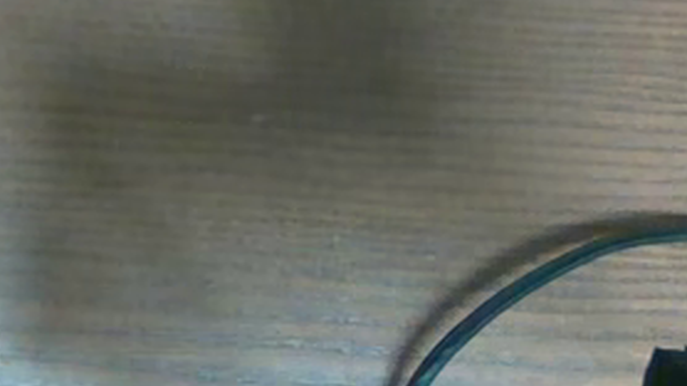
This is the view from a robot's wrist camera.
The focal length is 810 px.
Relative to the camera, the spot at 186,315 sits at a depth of 8.0 inches.
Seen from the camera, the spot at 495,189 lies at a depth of 8.7 inches.
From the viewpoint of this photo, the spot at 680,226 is 9.1 inches away.
